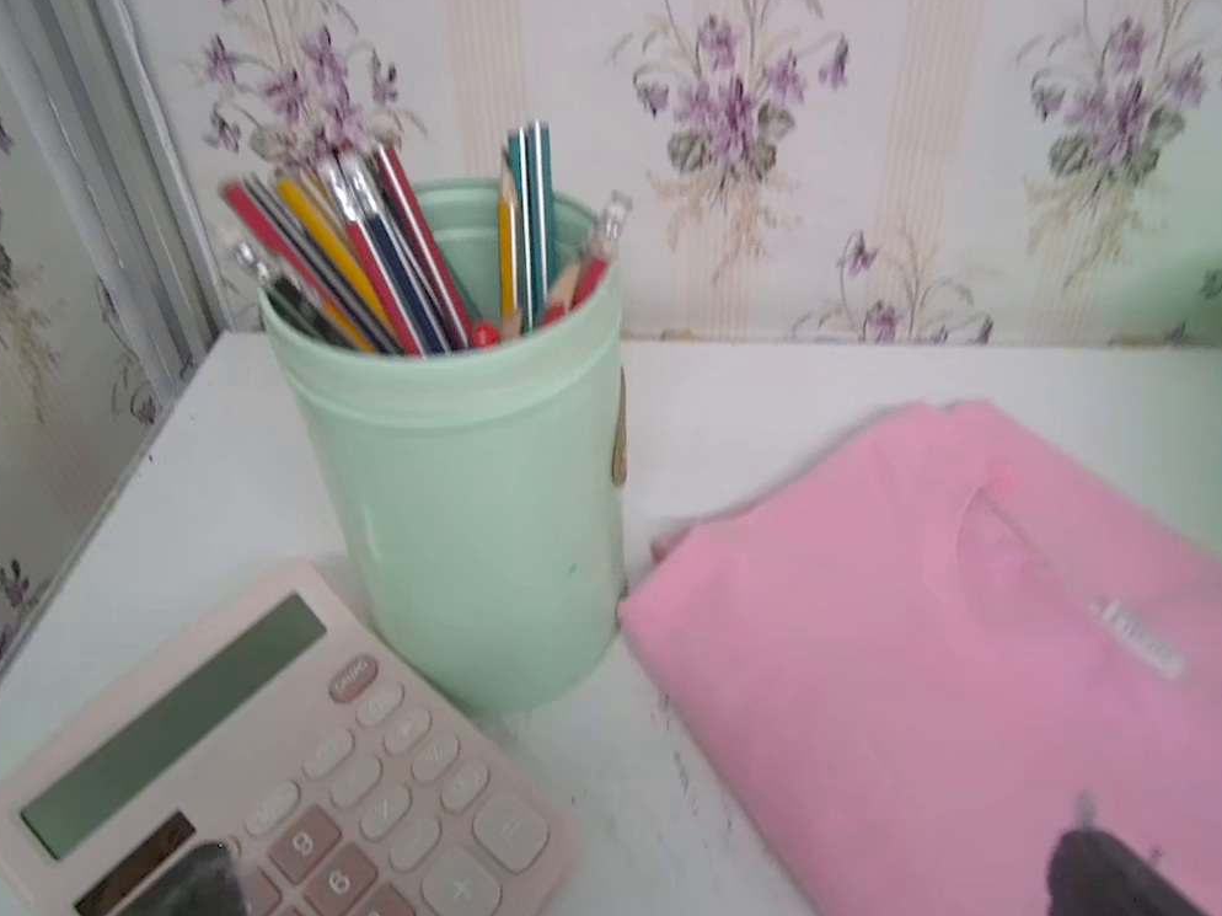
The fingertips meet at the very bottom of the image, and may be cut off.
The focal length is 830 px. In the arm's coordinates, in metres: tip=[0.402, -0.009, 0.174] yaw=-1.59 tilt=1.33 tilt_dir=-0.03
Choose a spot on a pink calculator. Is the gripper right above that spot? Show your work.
Pink calculator: pixel (283, 801)
Spot straight below the gripper: below the image
Gap right in the image ≈ -0.115 m
Gap up in the image ≈ 0.083 m
Image right, in the arm's axes = (cos(yaw), sin(yaw)) = (cos(-1.59), sin(-1.59)) = (-0.019, -1.000)
Image up, in the arm's axes = (-sin(yaw), cos(yaw)) = (1.000, -0.019)
Move = gap right * image right + gap up * image up = -0.115 * (-0.019, -1.000) + 0.083 * (1.000, -0.019) = (0.085, 0.113) m
New position = tip + move = (0.402, -0.009) + (0.085, 0.113) = (0.487, 0.104) m
Distance to move = sqrt(0.085^2 + 0.113^2) = 0.141 m
Lined up (within 0.02 m)? 0.141 >= 0.02, so no
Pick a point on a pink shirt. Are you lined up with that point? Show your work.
Pink shirt: pixel (1086, 701)
Spot straight below the gripper: below the image
Gap right in the image ≈ 0.163 m
Gap up in the image ≈ 0.127 m
Image right, in the arm's axes = (cos(yaw), sin(yaw)) = (cos(-1.59), sin(-1.59)) = (-0.019, -1.000)
Image up, in the arm's axes = (-sin(yaw), cos(yaw)) = (1.000, -0.019)
Move = gap right * image right + gap up * image up = 0.163 * (-0.019, -1.000) + 0.127 * (1.000, -0.019) = (0.124, -0.165) m
New position = tip + move = (0.402, -0.009) + (0.124, -0.165) = (0.526, -0.174) m
Distance to move = sqrt(0.124^2 + (-0.165)^2) = 0.206 m
Lined up (within 0.02 m)? 0.206 >= 0.02, so no
